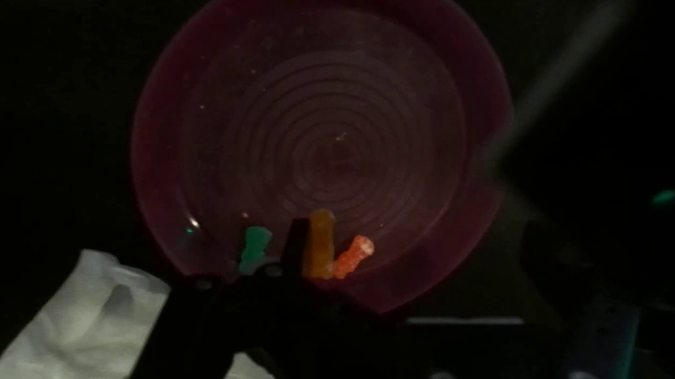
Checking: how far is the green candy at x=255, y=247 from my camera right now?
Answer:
8.6 in
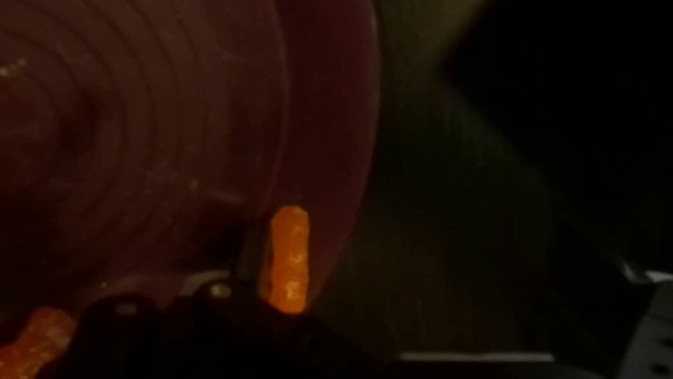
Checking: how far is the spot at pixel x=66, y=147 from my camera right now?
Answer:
4.8 in
